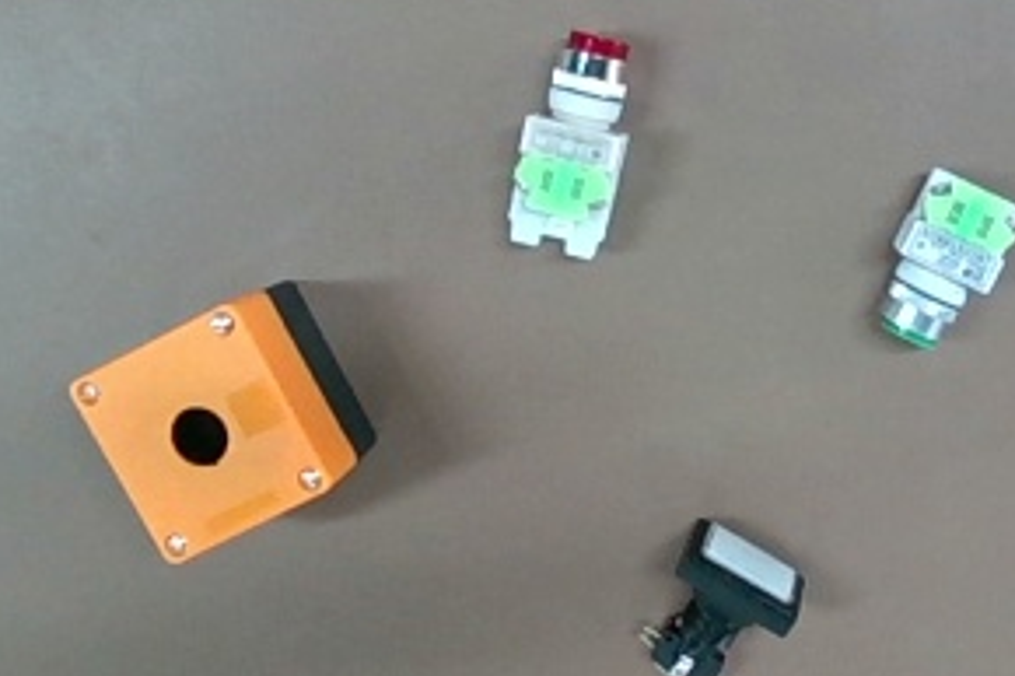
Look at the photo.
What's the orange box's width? Just about 9.0 cm.
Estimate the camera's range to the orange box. Its depth is about 48.9 cm.
